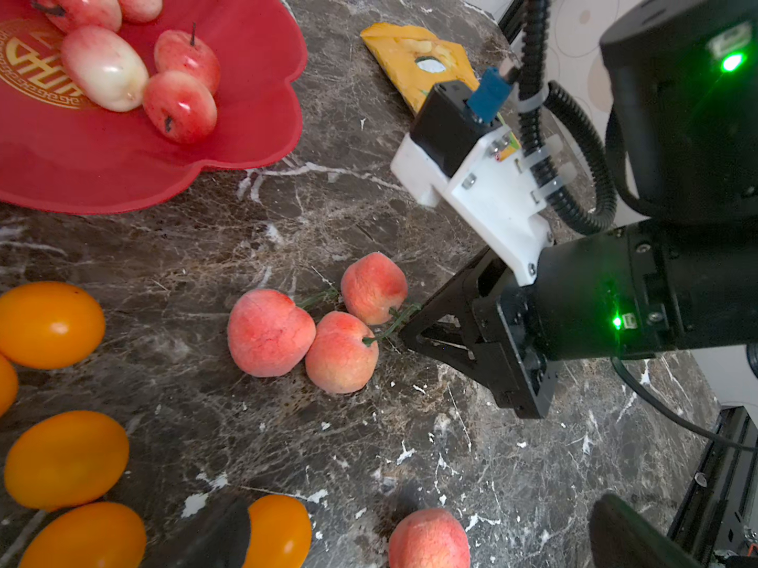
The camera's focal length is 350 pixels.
Question: Is the red flower-shaped fruit bowl at 29,148 leftward or rightward of the gripper?
Options: right | left
Answer: left

Question: Is 18cm more than the distance from the fingertips to the single pink fruit at 428,556?
Options: No | Yes
Answer: Yes

Question: Give me the depth of the red flower-shaped fruit bowl at 29,148.
Options: 26.0cm | 17.6cm
Answer: 17.6cm

Question: Looking at the wrist camera feed, what's the up/down separation between the red flower-shaped fruit bowl at 29,148 and the gripper's pointing line?
Options: down: 7.8cm | up: 7.8cm
Answer: up: 7.8cm

